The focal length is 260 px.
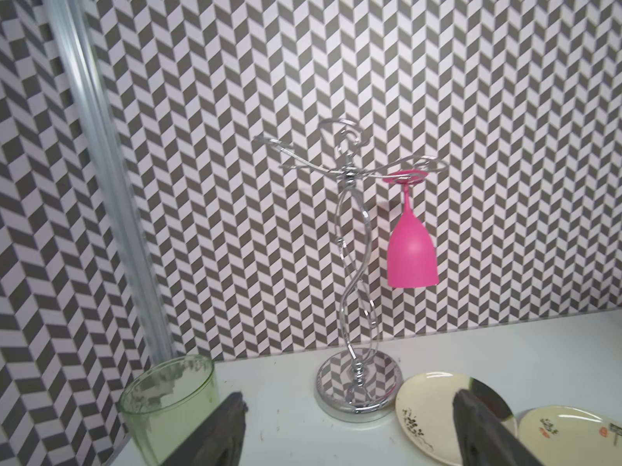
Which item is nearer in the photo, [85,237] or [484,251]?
[85,237]

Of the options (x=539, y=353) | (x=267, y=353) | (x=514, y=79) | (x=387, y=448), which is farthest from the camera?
(x=267, y=353)

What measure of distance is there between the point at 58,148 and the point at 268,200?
291 millimetres

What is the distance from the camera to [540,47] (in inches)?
17.07

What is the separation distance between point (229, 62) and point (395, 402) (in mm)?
584

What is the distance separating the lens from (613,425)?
0.269 metres

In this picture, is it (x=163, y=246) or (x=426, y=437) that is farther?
(x=163, y=246)

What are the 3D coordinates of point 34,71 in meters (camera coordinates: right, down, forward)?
(-0.344, -0.187, 0.379)

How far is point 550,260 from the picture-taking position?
0.496 m

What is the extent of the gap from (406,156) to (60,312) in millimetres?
567

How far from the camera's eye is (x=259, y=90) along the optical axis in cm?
47.8

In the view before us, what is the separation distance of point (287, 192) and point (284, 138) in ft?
0.300

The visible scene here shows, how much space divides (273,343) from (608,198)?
0.738 metres

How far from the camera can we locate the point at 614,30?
0.419 m

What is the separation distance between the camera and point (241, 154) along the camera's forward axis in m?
0.499

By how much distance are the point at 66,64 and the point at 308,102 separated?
339 millimetres

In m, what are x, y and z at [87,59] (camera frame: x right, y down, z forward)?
(-0.316, -0.230, 0.424)

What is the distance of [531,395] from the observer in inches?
13.59

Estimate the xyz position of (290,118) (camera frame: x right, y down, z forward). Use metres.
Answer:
(-0.031, -0.190, 0.484)

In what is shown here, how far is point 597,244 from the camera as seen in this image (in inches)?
19.02

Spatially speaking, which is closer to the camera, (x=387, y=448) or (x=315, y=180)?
(x=387, y=448)

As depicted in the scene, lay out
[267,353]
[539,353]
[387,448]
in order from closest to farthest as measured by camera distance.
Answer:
1. [387,448]
2. [539,353]
3. [267,353]

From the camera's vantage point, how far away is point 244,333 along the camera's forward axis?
566mm
